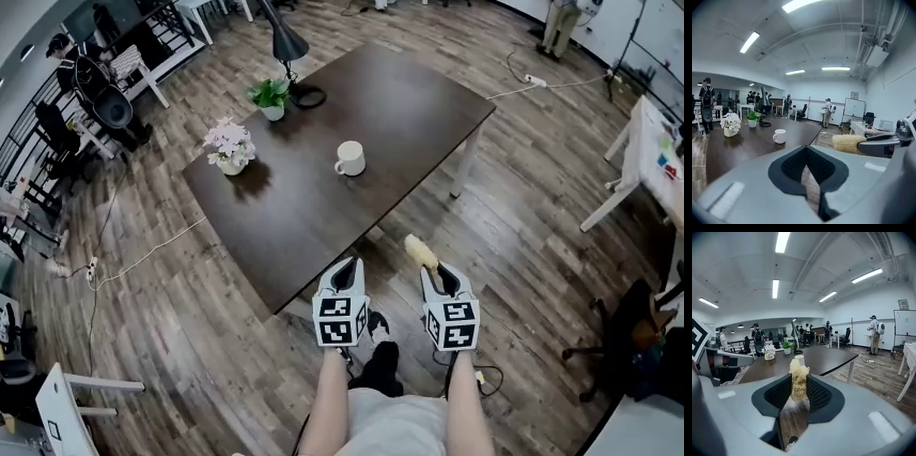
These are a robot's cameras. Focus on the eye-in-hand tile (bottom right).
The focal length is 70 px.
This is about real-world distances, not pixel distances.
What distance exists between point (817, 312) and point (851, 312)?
2.376 m

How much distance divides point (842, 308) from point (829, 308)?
111.3 centimetres

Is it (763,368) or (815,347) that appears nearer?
(763,368)

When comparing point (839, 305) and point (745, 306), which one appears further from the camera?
point (839, 305)

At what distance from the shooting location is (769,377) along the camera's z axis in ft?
1.375

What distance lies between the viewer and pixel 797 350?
1.080 m

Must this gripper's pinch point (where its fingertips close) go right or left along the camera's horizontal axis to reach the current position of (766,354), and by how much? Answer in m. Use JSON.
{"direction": "left", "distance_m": 0.447}

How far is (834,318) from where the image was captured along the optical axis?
4181 mm

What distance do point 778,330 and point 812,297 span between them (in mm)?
3230

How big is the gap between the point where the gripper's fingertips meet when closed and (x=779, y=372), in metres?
0.456

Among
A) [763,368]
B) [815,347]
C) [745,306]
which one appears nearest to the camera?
[763,368]

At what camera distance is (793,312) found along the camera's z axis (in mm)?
3953

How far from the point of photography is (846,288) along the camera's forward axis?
96.83 inches

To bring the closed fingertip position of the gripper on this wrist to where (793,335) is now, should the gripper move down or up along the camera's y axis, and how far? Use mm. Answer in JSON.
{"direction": "up", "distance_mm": 175}

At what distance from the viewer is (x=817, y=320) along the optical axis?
5.382 m

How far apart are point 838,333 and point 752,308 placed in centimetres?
532.7

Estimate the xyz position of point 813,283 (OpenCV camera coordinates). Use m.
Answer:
(0.507, -2.875, 2.490)

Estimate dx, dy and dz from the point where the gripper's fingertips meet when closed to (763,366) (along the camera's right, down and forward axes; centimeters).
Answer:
(-39.2, 18.3, 48.4)

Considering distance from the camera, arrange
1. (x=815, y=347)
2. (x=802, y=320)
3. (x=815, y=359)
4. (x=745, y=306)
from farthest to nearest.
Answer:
(x=802, y=320) > (x=745, y=306) > (x=815, y=347) > (x=815, y=359)

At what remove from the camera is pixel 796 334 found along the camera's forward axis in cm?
95.3

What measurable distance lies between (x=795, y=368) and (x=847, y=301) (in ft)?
15.186

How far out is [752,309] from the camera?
2.886m

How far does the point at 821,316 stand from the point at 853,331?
256.6cm

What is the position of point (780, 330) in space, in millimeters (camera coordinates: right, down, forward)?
(-1708, -975, 4606)

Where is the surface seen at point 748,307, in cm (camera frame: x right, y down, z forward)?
(-310.8, -208.1, 272.7)

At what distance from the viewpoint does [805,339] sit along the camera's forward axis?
441.6cm

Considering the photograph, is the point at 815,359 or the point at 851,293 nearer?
the point at 815,359
